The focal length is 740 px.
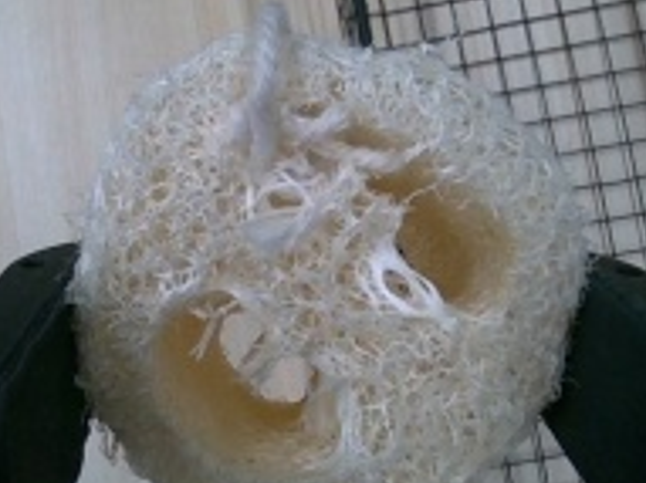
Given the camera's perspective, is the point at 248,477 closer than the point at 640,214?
Yes

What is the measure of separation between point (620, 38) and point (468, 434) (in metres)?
0.24

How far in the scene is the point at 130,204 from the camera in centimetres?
7.0

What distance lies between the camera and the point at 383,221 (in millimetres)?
72

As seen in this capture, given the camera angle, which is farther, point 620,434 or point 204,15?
point 204,15

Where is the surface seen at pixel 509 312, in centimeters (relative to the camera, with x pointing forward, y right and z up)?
(7.4, 1.8, -0.7)

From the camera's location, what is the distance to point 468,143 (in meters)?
0.07

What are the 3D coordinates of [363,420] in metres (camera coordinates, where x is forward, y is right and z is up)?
(0.073, 0.004, -0.018)

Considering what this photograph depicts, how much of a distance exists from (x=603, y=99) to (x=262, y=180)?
23.9cm

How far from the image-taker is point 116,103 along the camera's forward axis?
27.7cm

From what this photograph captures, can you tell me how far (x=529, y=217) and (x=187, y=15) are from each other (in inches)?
9.23

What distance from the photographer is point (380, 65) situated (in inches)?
2.83

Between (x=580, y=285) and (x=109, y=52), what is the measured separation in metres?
0.24

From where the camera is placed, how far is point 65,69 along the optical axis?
0.911ft

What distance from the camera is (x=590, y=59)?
11.02 inches

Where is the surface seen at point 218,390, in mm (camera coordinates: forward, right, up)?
(76, -11, -16)

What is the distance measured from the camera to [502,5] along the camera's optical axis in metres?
0.28

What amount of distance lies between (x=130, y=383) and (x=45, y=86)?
0.23m

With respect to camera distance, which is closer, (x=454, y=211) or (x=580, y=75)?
(x=454, y=211)

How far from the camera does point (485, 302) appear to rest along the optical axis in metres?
0.07
